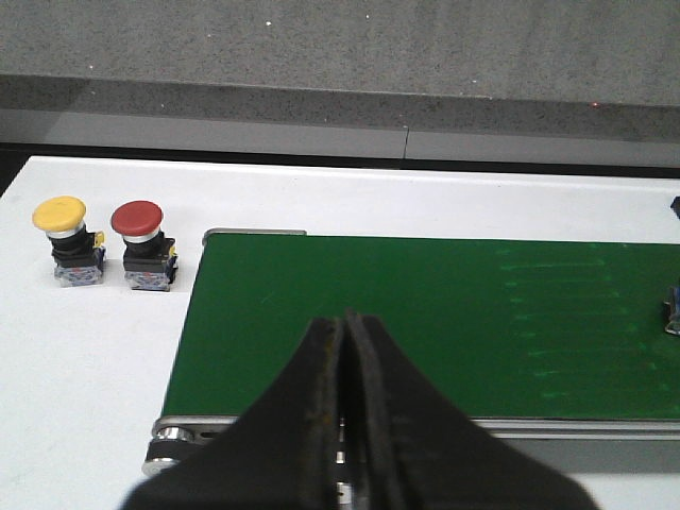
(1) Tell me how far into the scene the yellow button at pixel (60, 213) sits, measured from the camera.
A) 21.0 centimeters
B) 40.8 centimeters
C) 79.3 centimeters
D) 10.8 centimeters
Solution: B)
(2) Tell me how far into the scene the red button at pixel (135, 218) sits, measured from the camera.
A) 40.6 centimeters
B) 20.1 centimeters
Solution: A)
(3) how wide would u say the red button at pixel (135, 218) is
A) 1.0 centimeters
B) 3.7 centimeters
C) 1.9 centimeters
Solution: B)
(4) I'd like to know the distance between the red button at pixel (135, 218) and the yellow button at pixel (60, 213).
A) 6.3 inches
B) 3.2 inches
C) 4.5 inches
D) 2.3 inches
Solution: D)
